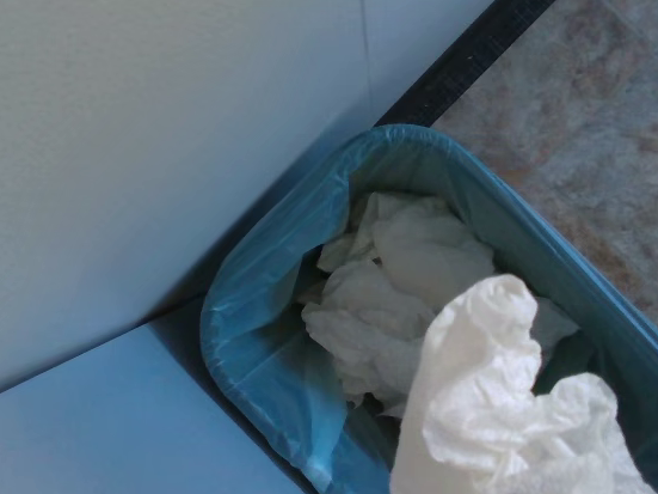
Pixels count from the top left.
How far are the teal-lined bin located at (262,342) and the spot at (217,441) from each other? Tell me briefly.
Approximately 13.2 cm.
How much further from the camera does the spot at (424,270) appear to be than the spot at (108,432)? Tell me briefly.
The spot at (424,270) is 30.2 cm farther back.
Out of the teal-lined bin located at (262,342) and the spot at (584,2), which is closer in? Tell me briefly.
Should be the teal-lined bin located at (262,342).
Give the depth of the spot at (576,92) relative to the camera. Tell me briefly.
It's roughly 90.1 cm from the lens.
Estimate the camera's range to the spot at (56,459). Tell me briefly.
I'd say 37.2 cm.
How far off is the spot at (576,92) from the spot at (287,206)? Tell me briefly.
approx 51.2 cm
